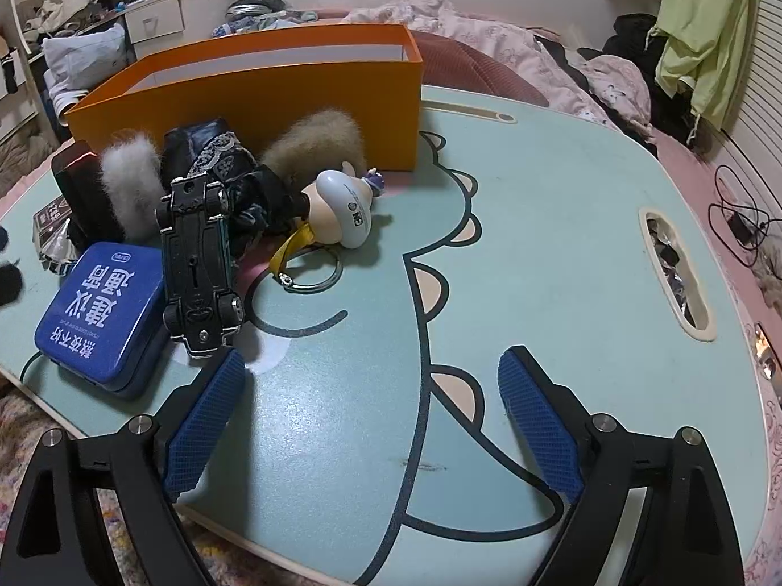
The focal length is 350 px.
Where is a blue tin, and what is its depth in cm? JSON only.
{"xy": [101, 328], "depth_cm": 10.8}
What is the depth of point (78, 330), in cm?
10.6
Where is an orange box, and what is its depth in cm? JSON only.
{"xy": [262, 82], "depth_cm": 16.6}
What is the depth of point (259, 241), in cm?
16.3
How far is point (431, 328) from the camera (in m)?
0.134
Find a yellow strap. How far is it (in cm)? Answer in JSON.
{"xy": [303, 236], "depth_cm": 15.4}
